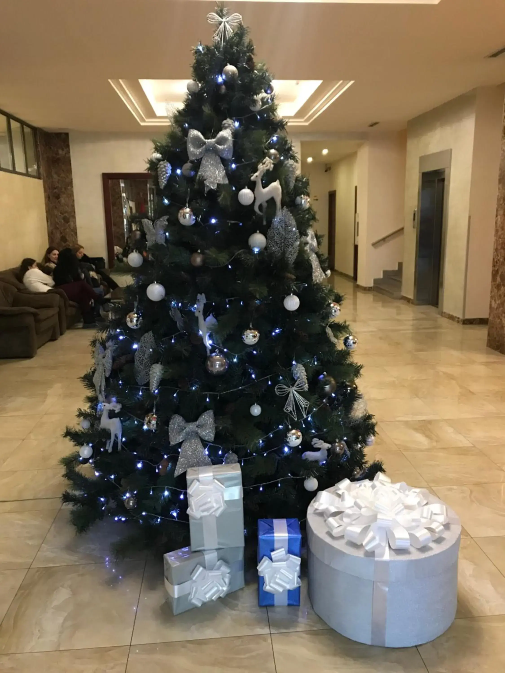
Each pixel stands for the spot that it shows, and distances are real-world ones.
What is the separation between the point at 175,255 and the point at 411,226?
7.03 meters

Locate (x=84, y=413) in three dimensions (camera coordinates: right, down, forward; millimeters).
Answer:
(-837, 383, 2662)

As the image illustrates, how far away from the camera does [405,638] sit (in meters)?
1.78

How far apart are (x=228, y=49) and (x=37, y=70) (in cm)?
397

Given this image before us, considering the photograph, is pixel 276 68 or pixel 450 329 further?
pixel 450 329

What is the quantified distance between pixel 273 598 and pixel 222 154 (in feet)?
5.57

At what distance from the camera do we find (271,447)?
228cm

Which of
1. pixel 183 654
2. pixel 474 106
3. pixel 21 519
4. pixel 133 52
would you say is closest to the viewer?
pixel 183 654

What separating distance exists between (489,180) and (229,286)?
18.3 ft

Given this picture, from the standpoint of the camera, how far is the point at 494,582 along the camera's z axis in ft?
6.93

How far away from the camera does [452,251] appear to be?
708 centimetres

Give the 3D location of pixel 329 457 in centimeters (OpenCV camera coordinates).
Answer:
(35, 54, 239)

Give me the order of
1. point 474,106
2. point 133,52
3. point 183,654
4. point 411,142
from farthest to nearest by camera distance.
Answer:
point 411,142, point 474,106, point 133,52, point 183,654

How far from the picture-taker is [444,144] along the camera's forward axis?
7180mm

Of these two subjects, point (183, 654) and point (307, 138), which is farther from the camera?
point (307, 138)

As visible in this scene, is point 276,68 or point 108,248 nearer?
point 276,68

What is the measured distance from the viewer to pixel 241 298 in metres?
2.12

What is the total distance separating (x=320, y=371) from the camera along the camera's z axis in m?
2.33

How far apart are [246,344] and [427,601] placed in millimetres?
1095

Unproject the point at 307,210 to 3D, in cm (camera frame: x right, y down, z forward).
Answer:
(23, -54, 226)

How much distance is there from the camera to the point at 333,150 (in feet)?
35.8

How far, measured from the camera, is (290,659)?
5.78 ft

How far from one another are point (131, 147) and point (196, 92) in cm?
778
